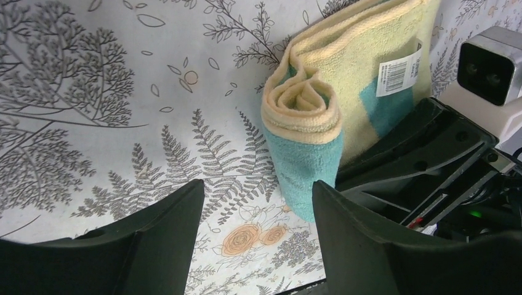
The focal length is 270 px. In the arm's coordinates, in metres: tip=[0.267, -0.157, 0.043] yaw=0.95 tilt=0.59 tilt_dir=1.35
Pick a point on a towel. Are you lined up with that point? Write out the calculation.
Towel: at (321, 83)
Spot straight below the gripper: (226, 148)
Offset right in the picture ≈ 0.042 m
Offset up in the picture ≈ 0.050 m
Picture right, in the arm's axes = (cos(yaw), sin(yaw)) = (cos(0.95), sin(0.95)) = (0.582, 0.813)
Picture up, in the arm's axes = (-sin(yaw), cos(yaw)) = (-0.813, 0.582)
Move = offset right * picture right + offset up * picture up = 0.042 * (0.582, 0.813) + 0.050 * (-0.813, 0.582) = (-0.016, 0.063) m
New position = tip + move = (0.267, -0.157) + (-0.016, 0.063) = (0.251, -0.094) m
Distance to move = sqrt((-0.016)^2 + 0.063^2) = 0.065 m
Lined up (within 0.02 m)? 0.065 >= 0.02, so no
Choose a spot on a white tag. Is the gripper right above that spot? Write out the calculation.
White tag: at (399, 70)
Spot straight below the gripper: (226, 148)
Offset right in the picture ≈ 0.130 m
Offset up in the picture ≈ 0.036 m
Picture right, in the arm's axes = (cos(yaw), sin(yaw)) = (cos(0.95), sin(0.95)) = (0.582, 0.813)
Picture up, in the arm's axes = (-sin(yaw), cos(yaw)) = (-0.813, 0.582)
Move = offset right * picture right + offset up * picture up = 0.130 * (0.582, 0.813) + 0.036 * (-0.813, 0.582) = (0.046, 0.127) m
New position = tip + move = (0.267, -0.157) + (0.046, 0.127) = (0.313, -0.030) m
Distance to move = sqrt(0.046^2 + 0.127^2) = 0.135 m
Lined up (within 0.02 m)? 0.135 >= 0.02, so no
